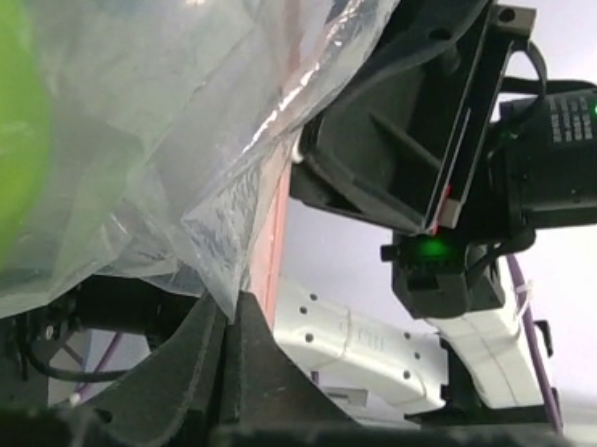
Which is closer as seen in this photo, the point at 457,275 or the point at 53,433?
the point at 53,433

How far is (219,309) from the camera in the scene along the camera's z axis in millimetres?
127

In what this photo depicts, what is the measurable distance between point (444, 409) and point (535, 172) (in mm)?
297

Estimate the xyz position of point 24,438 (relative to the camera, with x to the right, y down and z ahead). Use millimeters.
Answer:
(-14, 11, 32)

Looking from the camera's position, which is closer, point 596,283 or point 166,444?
point 166,444

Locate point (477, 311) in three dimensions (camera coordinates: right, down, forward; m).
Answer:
(0.106, 0.052, 0.383)

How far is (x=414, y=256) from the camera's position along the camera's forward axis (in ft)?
1.15

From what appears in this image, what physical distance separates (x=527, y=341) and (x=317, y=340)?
0.15 m

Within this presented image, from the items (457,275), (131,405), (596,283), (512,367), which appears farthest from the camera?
(596,283)

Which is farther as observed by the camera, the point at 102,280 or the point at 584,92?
the point at 102,280

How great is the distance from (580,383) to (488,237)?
2.099ft

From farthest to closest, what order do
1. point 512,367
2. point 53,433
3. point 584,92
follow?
point 512,367 → point 584,92 → point 53,433

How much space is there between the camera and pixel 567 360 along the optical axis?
86.6 centimetres

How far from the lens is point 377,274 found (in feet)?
2.66

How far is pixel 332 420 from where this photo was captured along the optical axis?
2.96 inches

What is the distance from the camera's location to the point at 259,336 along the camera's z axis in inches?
4.31

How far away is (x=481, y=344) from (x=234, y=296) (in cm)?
35.9

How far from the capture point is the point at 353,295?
2.698 ft

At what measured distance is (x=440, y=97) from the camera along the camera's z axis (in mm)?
231

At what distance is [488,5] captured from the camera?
233 mm

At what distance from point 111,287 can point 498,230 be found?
29.3 cm

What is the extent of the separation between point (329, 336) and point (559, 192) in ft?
0.79

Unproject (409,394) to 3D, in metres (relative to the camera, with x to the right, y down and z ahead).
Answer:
(0.092, 0.143, 0.531)
